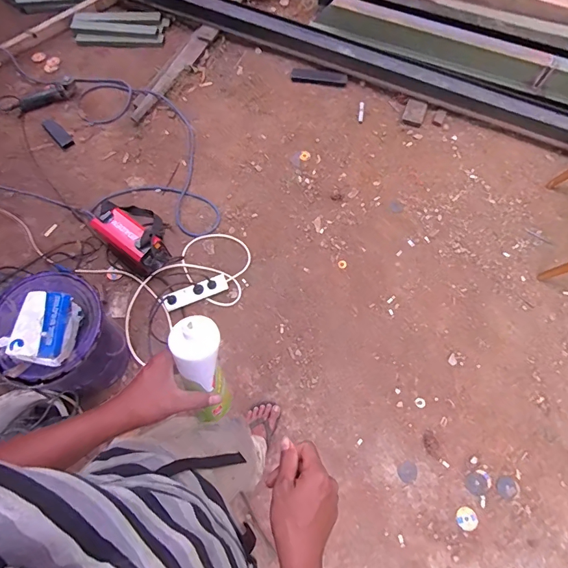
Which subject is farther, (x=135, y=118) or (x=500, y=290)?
(x=135, y=118)

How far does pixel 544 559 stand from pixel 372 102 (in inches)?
76.93

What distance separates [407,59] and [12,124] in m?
2.04

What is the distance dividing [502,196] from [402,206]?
0.46 meters

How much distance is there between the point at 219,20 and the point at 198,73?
14.95 inches

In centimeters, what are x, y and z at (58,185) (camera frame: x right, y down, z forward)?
(-104.3, -45.3, 182.2)

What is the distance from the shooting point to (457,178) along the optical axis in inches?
72.62

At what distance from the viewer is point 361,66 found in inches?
81.02

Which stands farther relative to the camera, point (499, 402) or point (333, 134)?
point (333, 134)

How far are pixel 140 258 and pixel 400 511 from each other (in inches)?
48.83

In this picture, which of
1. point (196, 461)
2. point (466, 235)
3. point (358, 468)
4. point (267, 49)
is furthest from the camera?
point (267, 49)

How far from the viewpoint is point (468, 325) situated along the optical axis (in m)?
1.56

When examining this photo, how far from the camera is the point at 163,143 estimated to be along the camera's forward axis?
1871mm

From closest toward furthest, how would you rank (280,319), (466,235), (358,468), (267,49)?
(358,468)
(280,319)
(466,235)
(267,49)

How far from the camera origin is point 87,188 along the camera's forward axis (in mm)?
1805

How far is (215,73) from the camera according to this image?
2.08m

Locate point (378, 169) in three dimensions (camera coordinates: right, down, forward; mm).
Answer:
(434, -528, 1840)

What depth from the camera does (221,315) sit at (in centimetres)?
155.1

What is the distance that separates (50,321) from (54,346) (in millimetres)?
67

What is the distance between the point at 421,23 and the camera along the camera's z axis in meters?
2.01

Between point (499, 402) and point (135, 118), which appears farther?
point (135, 118)

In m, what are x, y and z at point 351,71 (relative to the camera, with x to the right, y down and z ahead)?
(0.351, -1.104, 2.057)

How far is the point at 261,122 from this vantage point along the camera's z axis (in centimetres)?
195.2
